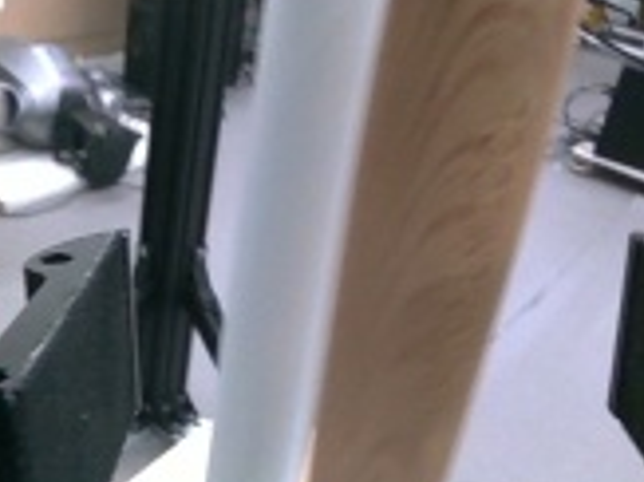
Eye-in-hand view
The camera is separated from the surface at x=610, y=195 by 114.7 inches.
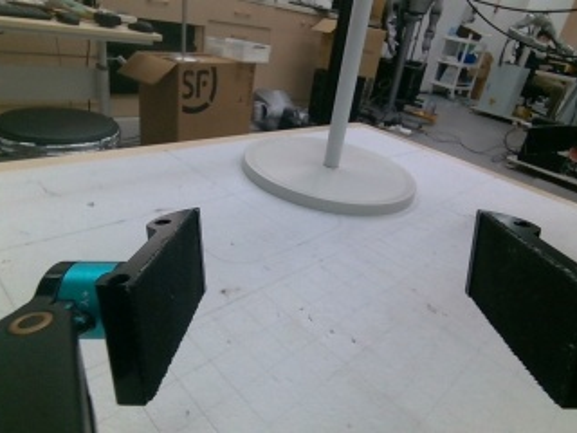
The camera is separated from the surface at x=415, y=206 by 17.3 inches.
